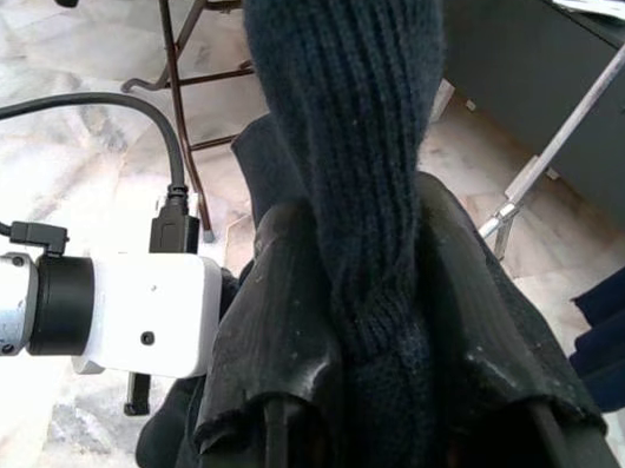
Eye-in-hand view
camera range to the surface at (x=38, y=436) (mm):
762
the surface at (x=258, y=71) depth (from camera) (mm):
64
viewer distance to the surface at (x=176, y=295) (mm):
197
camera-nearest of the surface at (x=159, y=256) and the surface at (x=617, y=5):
surface at (x=159, y=256)
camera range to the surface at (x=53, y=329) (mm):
206
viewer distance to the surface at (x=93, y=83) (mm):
1293
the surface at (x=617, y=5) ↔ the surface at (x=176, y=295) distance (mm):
1170
